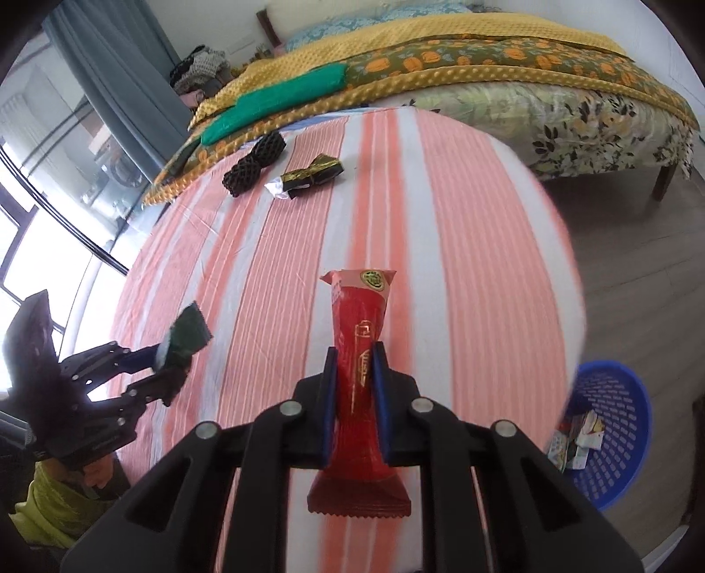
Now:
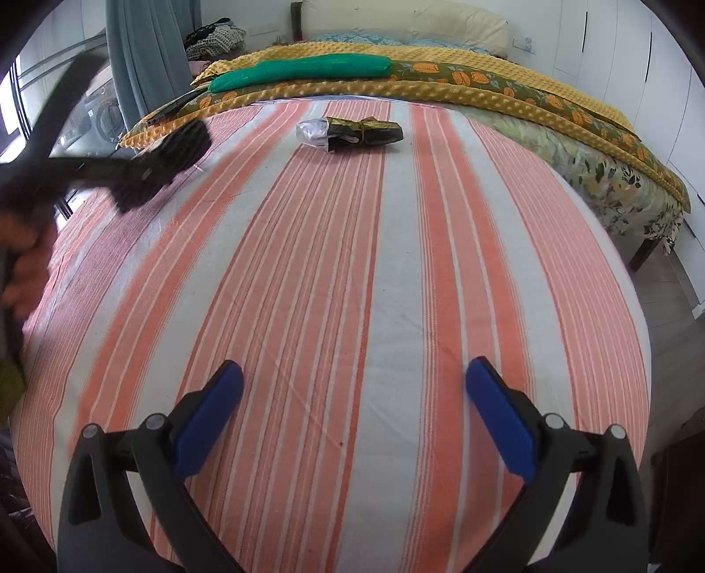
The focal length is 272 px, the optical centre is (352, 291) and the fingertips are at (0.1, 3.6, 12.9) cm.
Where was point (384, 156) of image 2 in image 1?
[332, 190]
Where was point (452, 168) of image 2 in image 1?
[384, 185]
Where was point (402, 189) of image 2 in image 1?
[340, 223]
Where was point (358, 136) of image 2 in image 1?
[308, 182]
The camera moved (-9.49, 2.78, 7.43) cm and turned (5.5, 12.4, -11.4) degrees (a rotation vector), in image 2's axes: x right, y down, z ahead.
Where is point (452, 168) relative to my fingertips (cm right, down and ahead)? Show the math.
Same point in image 1: (384, 185)
Lens distortion: too large to triangulate
Depth by eye ≈ 20.9 cm
Right of the camera ≈ 8.8 cm
Down from the camera ≈ -10.8 cm
Offset = (right, down, depth) - fingertips = (8.8, -10.8, 20.9) - (0.1, 3.6, 12.9) = (8.7, -14.4, 8.0) cm
Between the fingers? no
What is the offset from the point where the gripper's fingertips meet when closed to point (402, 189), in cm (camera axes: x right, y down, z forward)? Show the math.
Same point in image 1: (340, 223)
Lens distortion: small
Corrected for the turn = (340, 223) rotated by (-5.5, -12.4, 11.4) degrees = (292, 242)
Parallax in x = 292 - 402 = -110 px
Pixels from centre = 292 - 352 = -60 px
Depth = (focal length * move right - pixels from centre * move ahead) / parallax = (272 * (-9.49) - (-60) * 7.43) / (-110) = (-2581.28 - (-445.8)) / (-110) = -2135.48 / (-110) = 19.4 cm
Right of the camera ≈ 3.9 cm
Down from the camera ≈ -7.7 cm
Offset = (right, down, depth) - fingertips = (3.9, -7.7, 19.4) - (0.1, 3.6, 12.9) = (3.8, -11.3, 6.5) cm
Between the fingers? no
